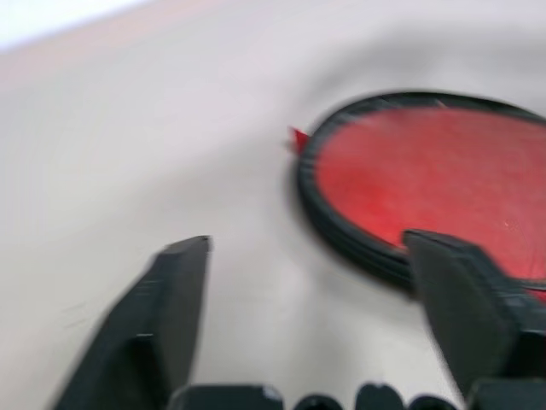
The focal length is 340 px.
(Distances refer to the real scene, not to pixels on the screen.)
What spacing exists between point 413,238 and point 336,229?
7.3 cm

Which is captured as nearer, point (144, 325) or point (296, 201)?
point (144, 325)

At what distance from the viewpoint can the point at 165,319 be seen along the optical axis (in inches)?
2.55

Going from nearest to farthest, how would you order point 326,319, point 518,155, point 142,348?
point 142,348 < point 326,319 < point 518,155

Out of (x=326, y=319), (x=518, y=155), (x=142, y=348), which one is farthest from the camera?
(x=518, y=155)

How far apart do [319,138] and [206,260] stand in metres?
0.153

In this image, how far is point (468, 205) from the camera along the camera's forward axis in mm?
178

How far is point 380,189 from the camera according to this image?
19.1cm

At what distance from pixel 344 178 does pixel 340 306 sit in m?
0.078

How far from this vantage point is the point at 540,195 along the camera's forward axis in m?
0.177

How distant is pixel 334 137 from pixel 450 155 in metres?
0.073

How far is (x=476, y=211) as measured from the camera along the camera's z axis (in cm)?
17.5

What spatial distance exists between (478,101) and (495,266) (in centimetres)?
20.9

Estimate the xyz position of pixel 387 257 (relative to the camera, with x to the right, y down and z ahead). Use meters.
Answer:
(0.053, 0.023, 0.155)

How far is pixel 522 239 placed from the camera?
16.0 centimetres

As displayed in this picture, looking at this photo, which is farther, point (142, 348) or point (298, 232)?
point (298, 232)

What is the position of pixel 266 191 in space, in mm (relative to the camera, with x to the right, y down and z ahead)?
(-4, -10, 217)

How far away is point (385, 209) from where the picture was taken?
0.177 m

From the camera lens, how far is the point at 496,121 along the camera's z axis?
22.0 centimetres

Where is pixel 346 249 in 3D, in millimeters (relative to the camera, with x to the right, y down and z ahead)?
(37, 21, 170)

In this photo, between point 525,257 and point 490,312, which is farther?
point 525,257

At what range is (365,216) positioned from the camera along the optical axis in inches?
6.83
